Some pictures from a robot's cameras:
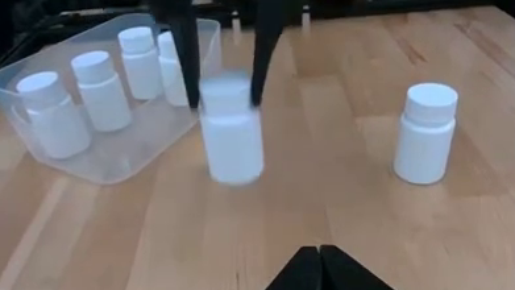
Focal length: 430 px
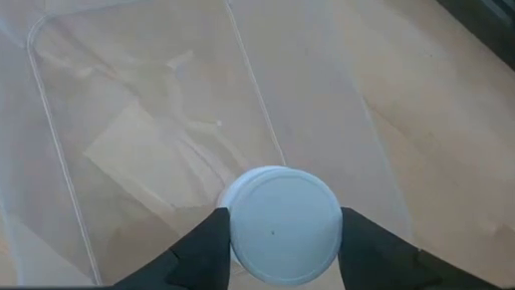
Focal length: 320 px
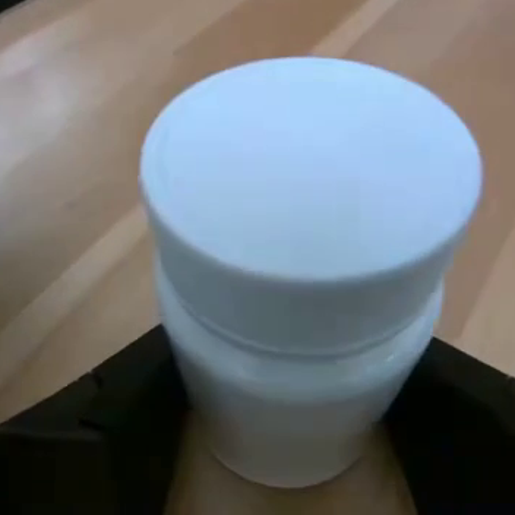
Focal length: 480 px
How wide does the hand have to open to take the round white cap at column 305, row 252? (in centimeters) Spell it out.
three centimetres

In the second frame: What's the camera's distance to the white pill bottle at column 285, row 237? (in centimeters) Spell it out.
ten centimetres

